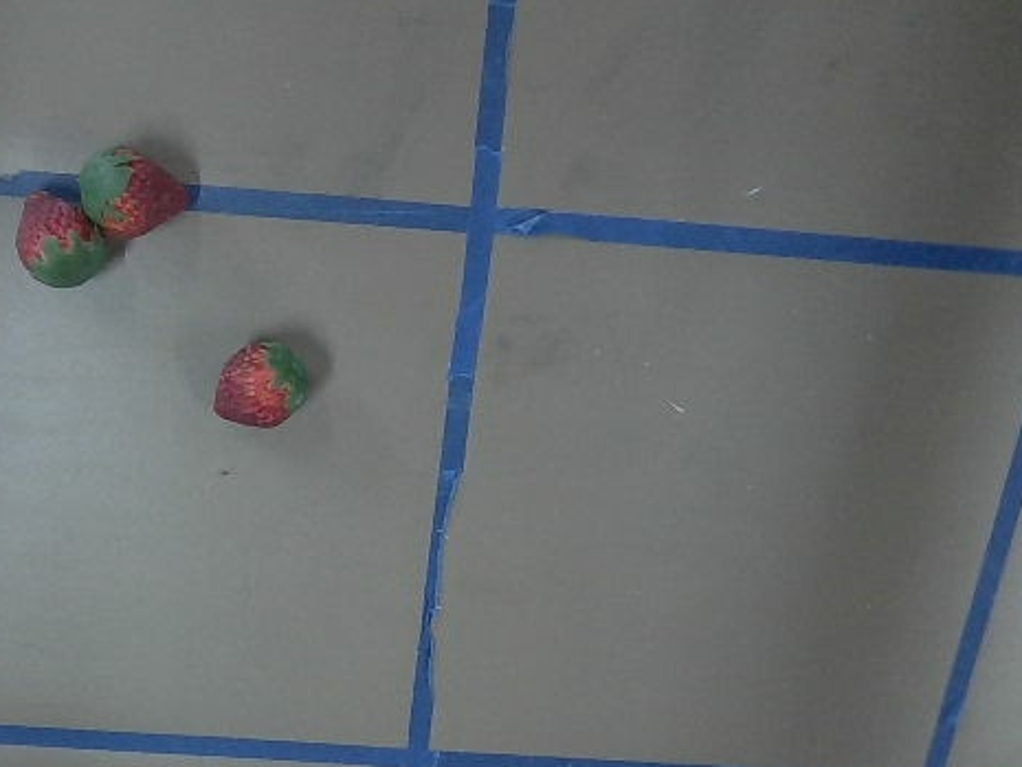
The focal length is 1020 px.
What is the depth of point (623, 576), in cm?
43.1
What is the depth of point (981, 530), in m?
0.428
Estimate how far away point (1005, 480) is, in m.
0.421
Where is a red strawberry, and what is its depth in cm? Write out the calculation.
Location: (260, 390)
Edge pixels: (222, 373), (305, 394)
Size in pixels = sqrt((305 - 222)**2 + (394 - 373)**2) = 86 px
Real size ~ 3.2 cm
Depth = focal length * real size / size in pixels = 1020 * 3.2 / 86 = 38.0 cm
